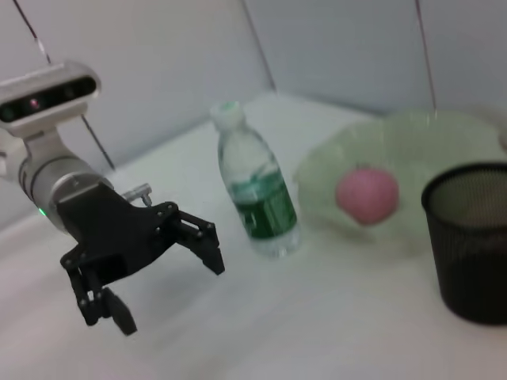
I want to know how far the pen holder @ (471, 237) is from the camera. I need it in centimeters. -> 33.0 cm
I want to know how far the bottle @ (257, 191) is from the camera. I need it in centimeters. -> 47.9 cm
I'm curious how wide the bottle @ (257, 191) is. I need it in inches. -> 2.3 in
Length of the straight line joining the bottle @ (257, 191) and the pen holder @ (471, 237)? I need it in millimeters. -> 211 mm
